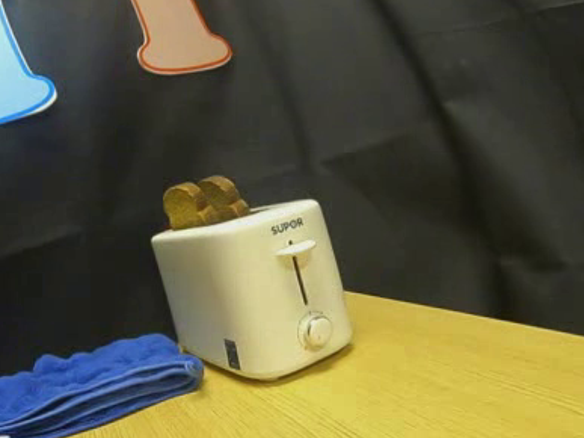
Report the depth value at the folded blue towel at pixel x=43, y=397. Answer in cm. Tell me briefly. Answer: The folded blue towel at pixel x=43, y=397 lies at roughly 37.9 centimeters from the camera.
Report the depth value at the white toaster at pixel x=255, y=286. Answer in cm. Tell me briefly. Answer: The white toaster at pixel x=255, y=286 lies at roughly 41.6 centimeters from the camera.
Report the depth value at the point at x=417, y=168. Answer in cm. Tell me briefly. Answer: The point at x=417, y=168 lies at roughly 76.3 centimeters from the camera.
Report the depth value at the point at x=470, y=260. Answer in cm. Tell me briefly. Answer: The point at x=470, y=260 lies at roughly 75.9 centimeters from the camera.
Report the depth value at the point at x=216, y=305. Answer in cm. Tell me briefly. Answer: The point at x=216, y=305 lies at roughly 44.9 centimeters from the camera.
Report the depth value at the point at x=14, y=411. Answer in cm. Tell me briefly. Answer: The point at x=14, y=411 lies at roughly 36.2 centimeters from the camera.
